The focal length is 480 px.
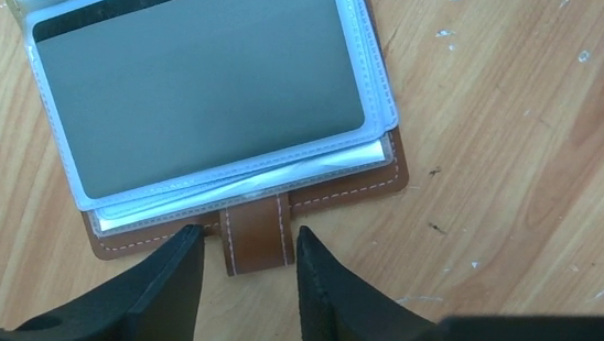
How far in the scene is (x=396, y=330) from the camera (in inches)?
2.84

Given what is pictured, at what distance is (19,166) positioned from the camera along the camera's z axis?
153mm

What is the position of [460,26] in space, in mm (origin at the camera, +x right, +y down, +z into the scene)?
(45, -41, 141)

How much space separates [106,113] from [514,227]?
0.128m

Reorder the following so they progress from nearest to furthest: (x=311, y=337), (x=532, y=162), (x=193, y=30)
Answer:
(x=311, y=337)
(x=193, y=30)
(x=532, y=162)

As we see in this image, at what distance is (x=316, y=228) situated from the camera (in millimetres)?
155

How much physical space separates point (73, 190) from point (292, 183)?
6.5 cm

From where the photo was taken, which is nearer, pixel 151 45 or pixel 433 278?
pixel 151 45

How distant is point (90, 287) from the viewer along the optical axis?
162 mm

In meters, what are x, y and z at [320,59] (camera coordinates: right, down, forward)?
(0.005, -0.030, 0.129)

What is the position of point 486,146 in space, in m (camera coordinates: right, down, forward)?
(0.055, -0.007, 0.148)

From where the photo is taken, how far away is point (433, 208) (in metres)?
0.152

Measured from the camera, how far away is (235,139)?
132 mm

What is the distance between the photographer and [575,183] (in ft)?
0.491

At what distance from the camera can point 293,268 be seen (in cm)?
15.8

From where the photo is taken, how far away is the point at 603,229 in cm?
15.2

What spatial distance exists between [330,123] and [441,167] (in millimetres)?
41

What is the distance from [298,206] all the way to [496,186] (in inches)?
2.41

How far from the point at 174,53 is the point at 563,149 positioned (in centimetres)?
11.7

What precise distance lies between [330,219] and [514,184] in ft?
0.188

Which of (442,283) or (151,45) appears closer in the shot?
(151,45)

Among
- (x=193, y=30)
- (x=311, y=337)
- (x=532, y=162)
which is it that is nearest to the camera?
(x=311, y=337)

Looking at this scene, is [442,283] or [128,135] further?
[442,283]
